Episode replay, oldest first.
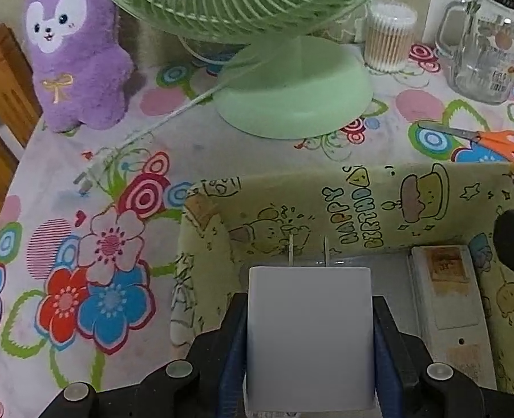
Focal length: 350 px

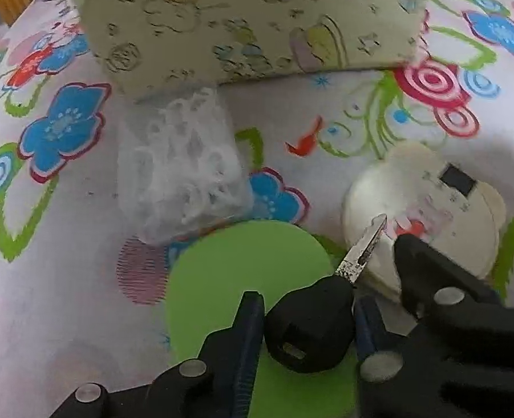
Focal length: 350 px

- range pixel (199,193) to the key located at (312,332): 76 mm.
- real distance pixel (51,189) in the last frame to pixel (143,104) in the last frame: 81 mm.
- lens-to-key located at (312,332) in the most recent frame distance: 110 mm.
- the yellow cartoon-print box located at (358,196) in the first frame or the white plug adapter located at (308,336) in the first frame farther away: The yellow cartoon-print box.
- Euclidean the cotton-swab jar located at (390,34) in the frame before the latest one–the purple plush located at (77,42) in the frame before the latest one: 338 mm.
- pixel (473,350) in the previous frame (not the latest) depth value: 176 mm.
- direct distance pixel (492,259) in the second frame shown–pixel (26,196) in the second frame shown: 265 mm.
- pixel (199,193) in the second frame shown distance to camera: 152 mm.
